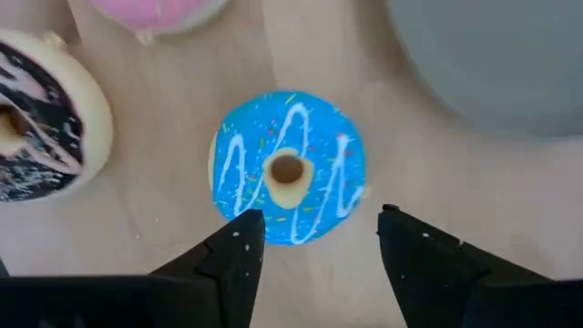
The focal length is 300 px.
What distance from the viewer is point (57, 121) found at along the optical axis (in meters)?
0.142

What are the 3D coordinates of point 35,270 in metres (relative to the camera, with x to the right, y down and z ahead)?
(-0.168, 0.069, 0.190)

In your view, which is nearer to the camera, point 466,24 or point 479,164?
point 466,24

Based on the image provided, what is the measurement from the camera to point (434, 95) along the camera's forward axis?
163mm

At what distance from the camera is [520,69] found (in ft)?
0.533

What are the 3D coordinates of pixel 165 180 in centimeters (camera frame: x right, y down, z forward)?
(-7.7, 0.9, 17.9)

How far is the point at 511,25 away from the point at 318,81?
11.1 cm

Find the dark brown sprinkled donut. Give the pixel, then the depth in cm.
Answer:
[33, 118], 14.1 cm

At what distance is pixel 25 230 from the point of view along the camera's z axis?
0.182 m

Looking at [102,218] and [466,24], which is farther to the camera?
[102,218]

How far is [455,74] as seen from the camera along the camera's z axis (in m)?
0.159

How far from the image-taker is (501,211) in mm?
204

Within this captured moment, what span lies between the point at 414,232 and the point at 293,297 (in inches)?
6.15

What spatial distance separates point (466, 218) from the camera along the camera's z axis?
0.203 meters

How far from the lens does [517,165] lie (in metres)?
0.193

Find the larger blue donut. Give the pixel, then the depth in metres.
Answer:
(287, 169), 0.163 metres

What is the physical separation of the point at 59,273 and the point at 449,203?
0.871 feet

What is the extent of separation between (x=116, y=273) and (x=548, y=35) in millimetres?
301

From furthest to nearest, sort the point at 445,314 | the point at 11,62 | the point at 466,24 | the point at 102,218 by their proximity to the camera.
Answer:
the point at 102,218 → the point at 466,24 → the point at 11,62 → the point at 445,314
